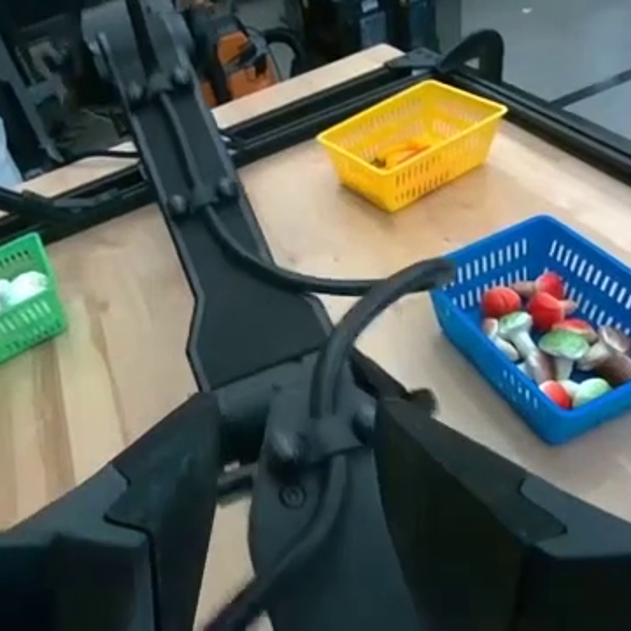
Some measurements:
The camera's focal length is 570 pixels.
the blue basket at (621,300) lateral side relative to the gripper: right
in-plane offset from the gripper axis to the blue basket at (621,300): 23.9 cm to the right, 6.6 cm down
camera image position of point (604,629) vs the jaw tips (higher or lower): lower
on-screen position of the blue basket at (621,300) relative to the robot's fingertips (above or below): above
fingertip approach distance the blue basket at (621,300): 26.3 cm
